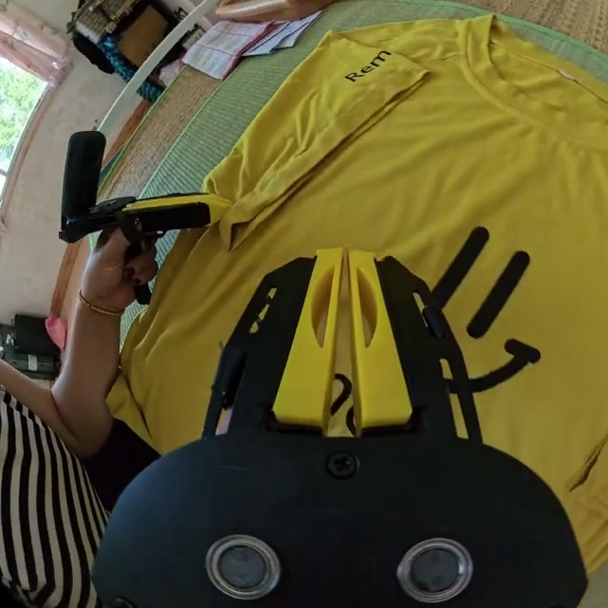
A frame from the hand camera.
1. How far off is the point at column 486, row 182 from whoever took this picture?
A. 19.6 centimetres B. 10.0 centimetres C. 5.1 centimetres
A
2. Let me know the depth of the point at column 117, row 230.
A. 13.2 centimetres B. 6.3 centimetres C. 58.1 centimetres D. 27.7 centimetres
D
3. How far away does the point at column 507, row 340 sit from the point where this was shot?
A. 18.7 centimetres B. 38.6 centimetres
A
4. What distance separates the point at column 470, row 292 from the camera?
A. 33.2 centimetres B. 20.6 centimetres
B
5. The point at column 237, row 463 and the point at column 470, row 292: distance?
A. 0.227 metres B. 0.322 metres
A
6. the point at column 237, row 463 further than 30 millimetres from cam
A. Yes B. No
A
